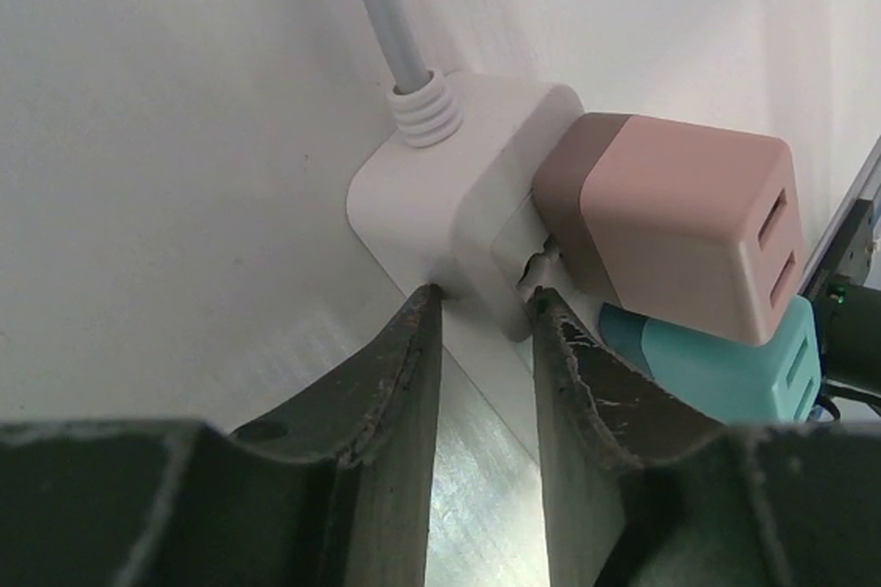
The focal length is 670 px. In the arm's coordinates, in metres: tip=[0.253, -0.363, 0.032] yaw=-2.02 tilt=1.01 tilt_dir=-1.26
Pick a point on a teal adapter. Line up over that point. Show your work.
Teal adapter: pixel (745, 384)
Where the gripper would land: (421, 278)
Gap right in the picture ≈ 0.034 m
Gap up in the picture ≈ -0.019 m
Picture right, in the arm's axes = (cos(yaw), sin(yaw)) = (cos(-2.02), sin(-2.02)) = (-0.434, -0.901)
Picture up, in the arm's axes = (-sin(yaw), cos(yaw)) = (0.901, -0.434)
Move = gap right × picture right + gap up × picture up = 0.034 × (-0.434, -0.901) + (-0.019) × (0.901, -0.434) = (-0.032, -0.022) m
Target = tip + move = (0.253, -0.363) + (-0.032, -0.022) = (0.221, -0.385) m
Distance to move = √((-0.032)² + (-0.022)²) = 0.039 m
Lined up before moving (within 0.02 m)? 0.039 ≥ 0.02, so no
